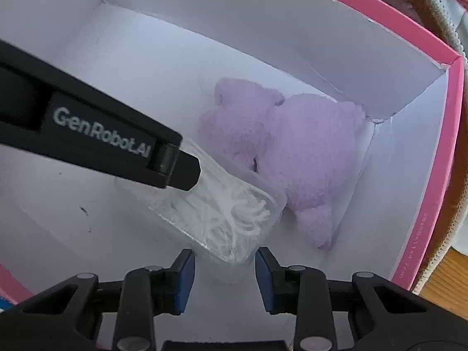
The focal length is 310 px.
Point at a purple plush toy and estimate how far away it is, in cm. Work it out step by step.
Position in the image: (300, 142)
Opposite edges: (205, 142), (346, 178)
Span in pixels = √((346 − 205)² + (178 − 142)²) = 146 px
Actual span ≈ 9.1 cm
Depth = focal length × actual span ÷ span in pixels = 310 × 9.1 ÷ 146 = 19.3 cm
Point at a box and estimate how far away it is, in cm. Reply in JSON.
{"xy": [150, 11], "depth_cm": 23.1}
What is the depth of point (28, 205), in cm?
20.7
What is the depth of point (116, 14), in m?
0.241
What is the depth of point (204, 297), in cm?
19.6
